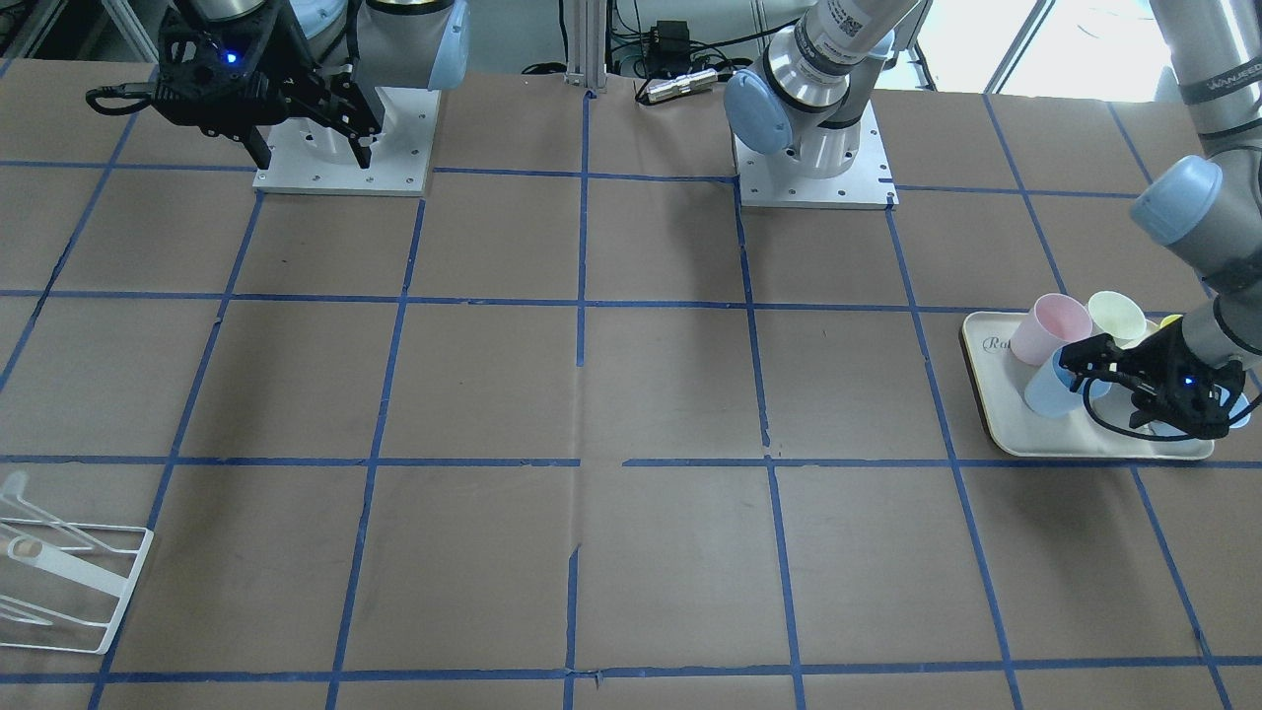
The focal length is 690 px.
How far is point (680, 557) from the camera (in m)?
0.801
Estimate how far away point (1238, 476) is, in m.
0.884
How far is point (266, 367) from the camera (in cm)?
89.8
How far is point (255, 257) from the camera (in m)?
0.984
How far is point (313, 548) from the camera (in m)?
0.785
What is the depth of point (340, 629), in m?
0.744
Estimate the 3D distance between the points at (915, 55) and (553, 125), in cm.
165.8
